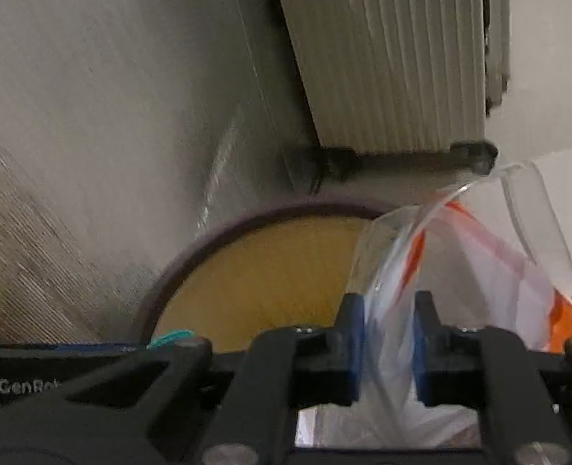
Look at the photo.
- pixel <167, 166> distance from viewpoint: 22 in
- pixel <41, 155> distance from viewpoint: 15 in
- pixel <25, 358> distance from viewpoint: 6 in
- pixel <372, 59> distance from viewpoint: 36 in
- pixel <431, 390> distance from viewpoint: 4 in
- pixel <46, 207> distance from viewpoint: 16 in
